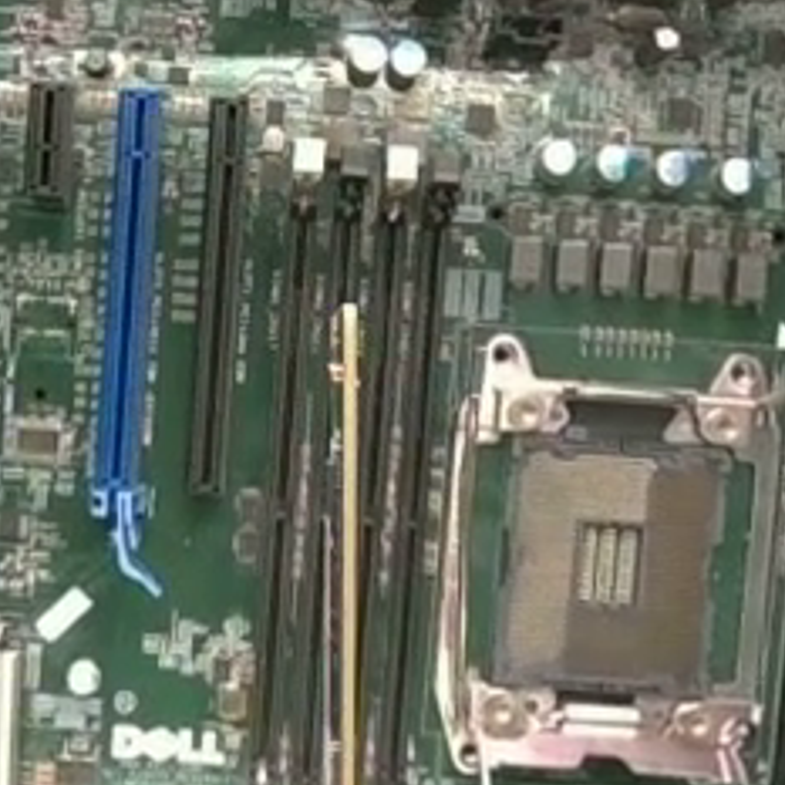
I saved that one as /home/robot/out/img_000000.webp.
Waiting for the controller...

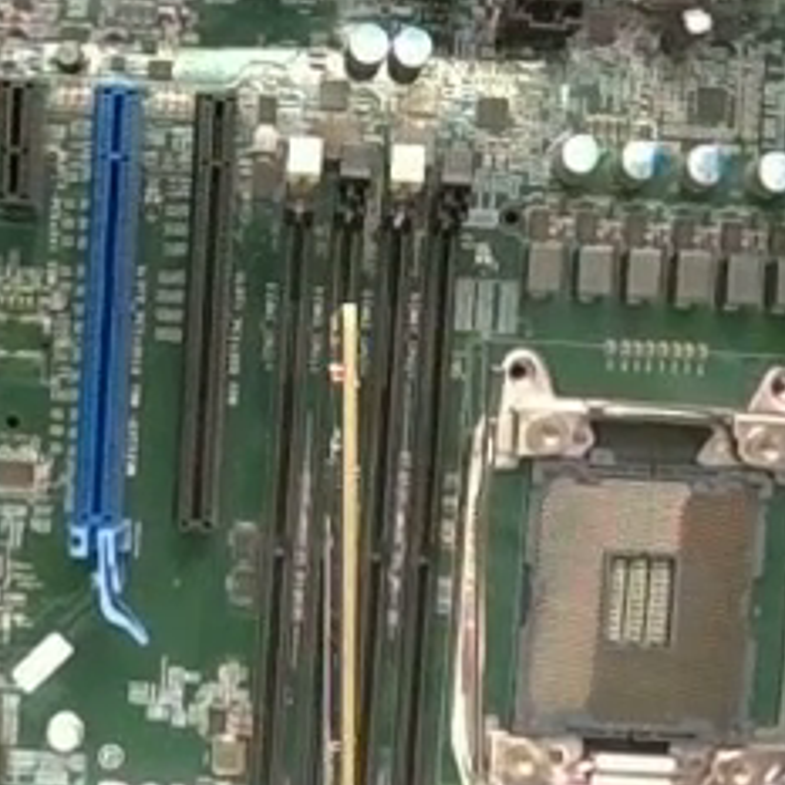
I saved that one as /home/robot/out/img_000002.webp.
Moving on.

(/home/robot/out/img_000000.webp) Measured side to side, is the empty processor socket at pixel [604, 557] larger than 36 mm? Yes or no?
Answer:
yes
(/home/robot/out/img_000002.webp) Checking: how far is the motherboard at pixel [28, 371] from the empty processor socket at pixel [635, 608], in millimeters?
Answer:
139 mm
